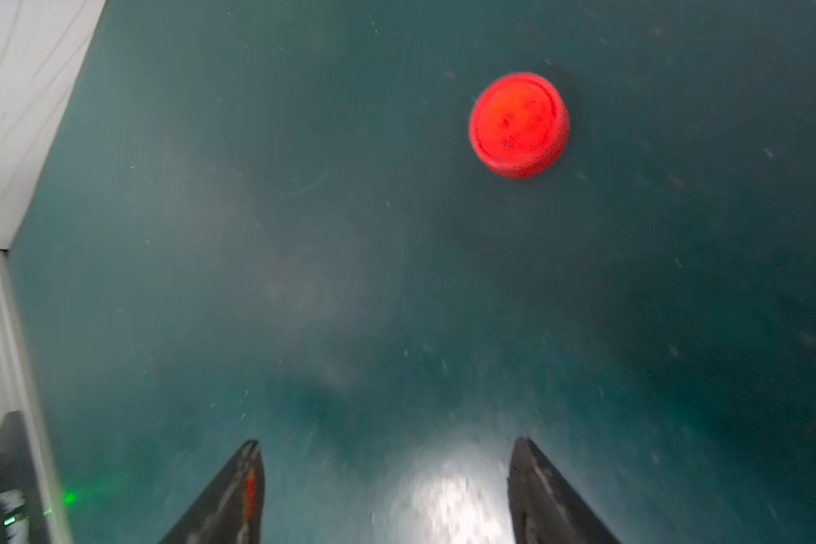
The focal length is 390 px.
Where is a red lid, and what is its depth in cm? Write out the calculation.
Pixel: (520, 115)
Opposite edges: (485, 91), (555, 161)
Apparent span = √((555 - 485)² + (161 - 91)²) = 99 px
Physical span ≈ 3.5 cm
Distance from the camera = focal length · physical span / apparent span = 390 · 3.5 / 99 = 13.8 cm
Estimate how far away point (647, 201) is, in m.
0.13
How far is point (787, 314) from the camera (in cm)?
10.9
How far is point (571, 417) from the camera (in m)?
0.13
